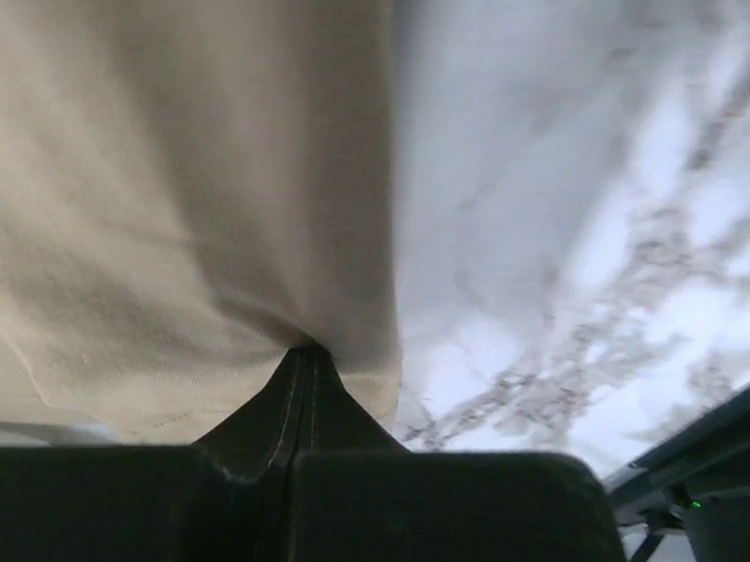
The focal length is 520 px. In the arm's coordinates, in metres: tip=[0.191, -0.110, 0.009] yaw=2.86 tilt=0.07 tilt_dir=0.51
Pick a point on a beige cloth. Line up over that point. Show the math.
Beige cloth: pixel (150, 152)
Spot straight below the gripper: (312, 341)
Offset right in the image ~ -0.028 m
Offset up in the image ~ 0.068 m
Image right, in the arm's axes = (cos(yaw), sin(yaw)) = (cos(2.86), sin(2.86)) = (-0.961, 0.278)
Image up, in the arm's axes = (-sin(yaw), cos(yaw)) = (-0.278, -0.961)
Move = offset right * image right + offset up * image up = -0.028 * (-0.961, 0.278) + 0.068 * (-0.278, -0.961) = (0.008, -0.073) m
Target = tip + move = (0.191, -0.110) + (0.008, -0.073) = (0.199, -0.183) m
Length of the move = sqrt(0.008**2 + (-0.073)**2) = 0.073 m
Lined up already (within 0.02 m)? 0.073 >= 0.02, so no
